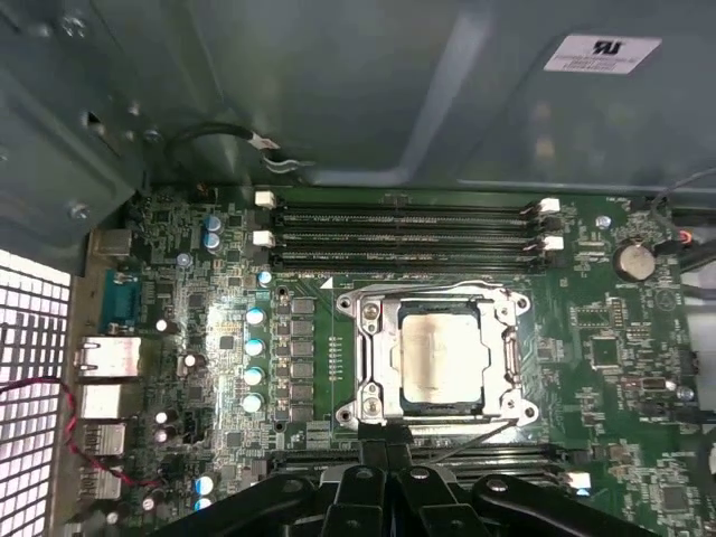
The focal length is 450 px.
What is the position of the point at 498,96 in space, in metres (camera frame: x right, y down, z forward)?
(0.053, -0.066, 0.164)

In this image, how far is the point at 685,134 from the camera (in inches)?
7.53

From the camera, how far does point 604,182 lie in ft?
0.80

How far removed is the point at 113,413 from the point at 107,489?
0.04 meters

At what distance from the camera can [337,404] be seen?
22.1 centimetres

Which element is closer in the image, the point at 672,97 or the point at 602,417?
the point at 672,97

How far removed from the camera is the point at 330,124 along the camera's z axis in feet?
0.62

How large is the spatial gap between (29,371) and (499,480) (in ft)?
0.53

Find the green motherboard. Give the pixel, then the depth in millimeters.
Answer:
(627, 415), 233 millimeters

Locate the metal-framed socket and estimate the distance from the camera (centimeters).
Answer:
[379,356], 22.2 centimeters

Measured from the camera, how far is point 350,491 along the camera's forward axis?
0.344 feet

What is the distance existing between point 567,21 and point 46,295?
0.20 m

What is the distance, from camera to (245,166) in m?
0.22

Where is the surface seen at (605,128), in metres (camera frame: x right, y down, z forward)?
(0.106, -0.062, 0.186)

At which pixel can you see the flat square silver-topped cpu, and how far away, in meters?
(439, 354), 0.222 meters

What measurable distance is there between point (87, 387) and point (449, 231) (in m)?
0.19

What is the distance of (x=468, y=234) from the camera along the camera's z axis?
0.24 meters

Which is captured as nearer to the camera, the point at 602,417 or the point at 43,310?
the point at 43,310

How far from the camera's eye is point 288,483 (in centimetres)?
10.8

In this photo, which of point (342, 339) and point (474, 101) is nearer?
point (474, 101)
